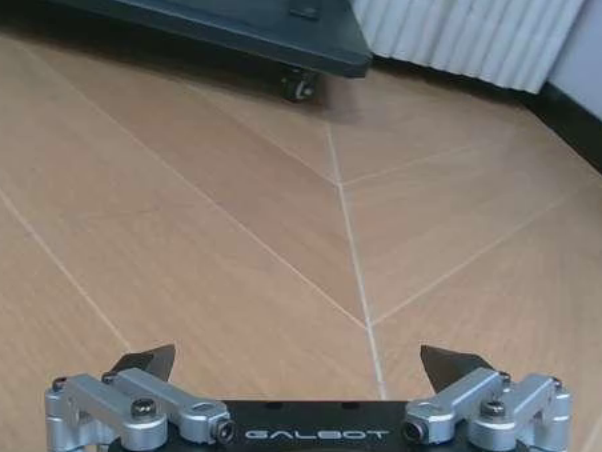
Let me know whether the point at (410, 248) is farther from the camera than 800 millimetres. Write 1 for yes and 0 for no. 0
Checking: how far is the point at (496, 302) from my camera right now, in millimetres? 419 millimetres
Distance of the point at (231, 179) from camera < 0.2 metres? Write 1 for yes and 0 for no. 0
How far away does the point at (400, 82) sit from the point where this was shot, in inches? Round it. 35 inches
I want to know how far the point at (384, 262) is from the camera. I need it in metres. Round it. 0.42 metres
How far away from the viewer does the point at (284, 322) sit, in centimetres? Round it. 33 centimetres
